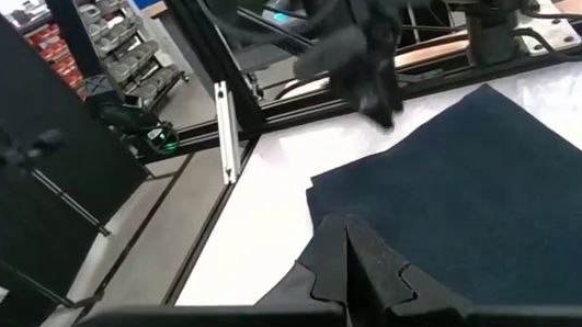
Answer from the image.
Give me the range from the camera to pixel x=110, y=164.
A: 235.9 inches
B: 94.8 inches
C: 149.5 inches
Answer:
B
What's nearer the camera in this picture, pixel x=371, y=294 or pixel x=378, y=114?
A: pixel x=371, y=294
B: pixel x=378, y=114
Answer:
A
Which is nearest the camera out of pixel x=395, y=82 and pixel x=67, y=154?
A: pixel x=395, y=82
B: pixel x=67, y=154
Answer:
A
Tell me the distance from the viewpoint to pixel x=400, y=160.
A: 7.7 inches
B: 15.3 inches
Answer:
B
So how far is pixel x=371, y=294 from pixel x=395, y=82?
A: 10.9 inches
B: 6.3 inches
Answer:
A
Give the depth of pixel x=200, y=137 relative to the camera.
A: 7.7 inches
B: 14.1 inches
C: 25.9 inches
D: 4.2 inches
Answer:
C
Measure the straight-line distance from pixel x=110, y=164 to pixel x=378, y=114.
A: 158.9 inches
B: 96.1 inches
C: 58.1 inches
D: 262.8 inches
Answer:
B
